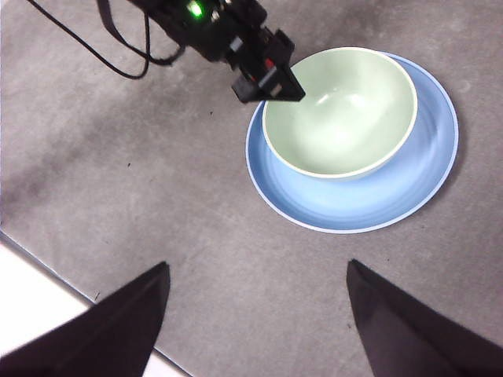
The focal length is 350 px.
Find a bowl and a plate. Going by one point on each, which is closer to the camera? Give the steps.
Bowl: pixel (337, 109), depth ~ 38.7 cm
Plate: pixel (424, 173), depth ~ 33.0 cm
Comparison: 33.0 < 38.7
Closer to the camera: plate
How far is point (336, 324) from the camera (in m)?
0.309
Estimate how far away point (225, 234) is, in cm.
37.3
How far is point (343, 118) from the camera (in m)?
0.381
